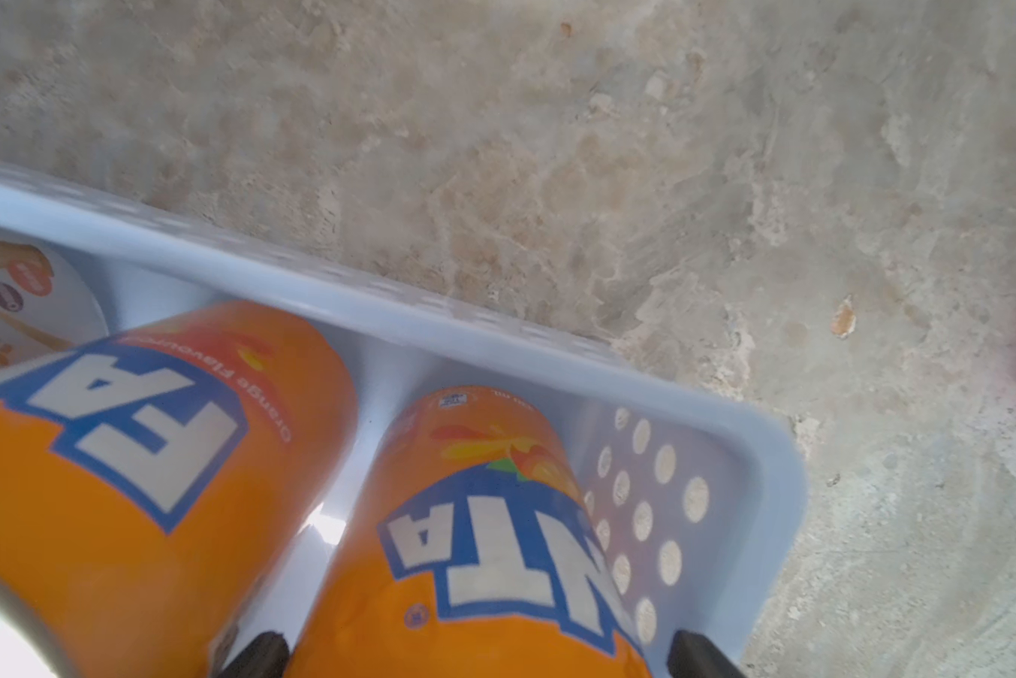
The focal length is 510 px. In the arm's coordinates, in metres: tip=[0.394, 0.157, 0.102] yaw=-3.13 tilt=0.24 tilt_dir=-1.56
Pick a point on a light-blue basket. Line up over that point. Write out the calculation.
Light-blue basket: at (770, 482)
Spot straight below the gripper: (482, 459)
Error right in the picture ≈ 0.050 m
Error up in the picture ≈ 0.031 m (measured in the arm's xy plane; from this camera angle, the point appears below the landing spot)
Picture right, in the arm's axes = (cos(yaw), sin(yaw)) = (cos(-3.13), sin(-3.13)) = (-1.000, -0.012)
Picture up, in the arm's axes = (-sin(yaw), cos(yaw)) = (0.012, -1.000)
Move = error right × picture right + error up × picture up = 0.050 × (-1.000, -0.012) + 0.031 × (0.012, -1.000) = (-0.050, -0.032) m
Goal = tip + move = (0.394, 0.157) + (-0.050, -0.032) = (0.344, 0.125) m
Length of the move = √((-0.050)² + (-0.032)²) = 0.059 m
Lined up to begin with (within 0.02 m)? 0.059 ≥ 0.02, so no
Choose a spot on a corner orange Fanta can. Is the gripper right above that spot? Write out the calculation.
Corner orange Fanta can: at (467, 515)
Spot straight below the gripper: (482, 459)
Error right in the picture ≈ -0.003 m
Error up in the picture ≈ 0.026 m (measured in the arm's xy plane; from this camera angle, the point appears below the landing spot)
Picture right, in the arm's axes = (cos(yaw), sin(yaw)) = (cos(-3.13), sin(-3.13)) = (-1.000, -0.012)
Picture up, in the arm's axes = (-sin(yaw), cos(yaw)) = (0.012, -1.000)
Move = error right × picture right + error up × picture up = -0.003 × (-1.000, -0.012) + 0.026 × (0.012, -1.000) = (0.003, -0.026) m
Goal = tip + move = (0.394, 0.157) + (0.003, -0.026) = (0.397, 0.131) m
Length of the move = √(0.003² + (-0.026)²) = 0.026 m
Lined up (within 0.02 m)? 0.026 ≥ 0.02, so no
